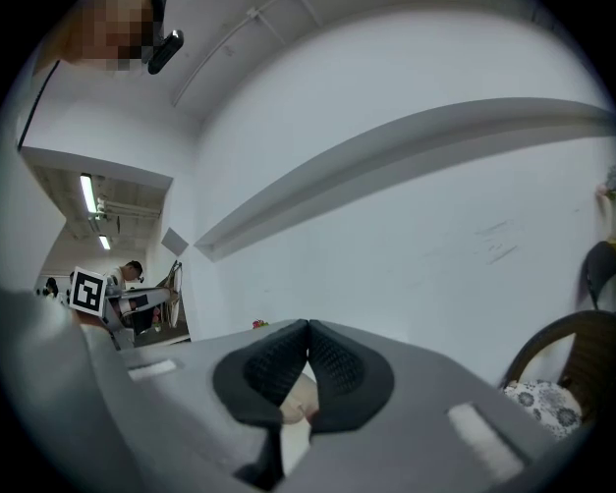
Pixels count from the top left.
Q: How far does the spot at pixel column 217, row 317 lie from the point of view of this shot?
A: 100.7 centimetres
Q: Please report the distance between the lens and the spot at pixel column 367, row 264.
A: 55.8 centimetres
Q: I want to know how far the spot at pixel column 412, row 234 is from the camera.
A: 48.2 centimetres
Q: distance from camera to the spot at pixel column 272, row 201?
A: 76.7 centimetres
Q: If I'm looking through this camera, how far away is the spot at pixel column 335, row 312?
A: 60.9 centimetres
Q: Is the spot at pixel column 243, row 295 more than 210 centimetres from where the picture was taken? Reply YES or NO.
A: NO
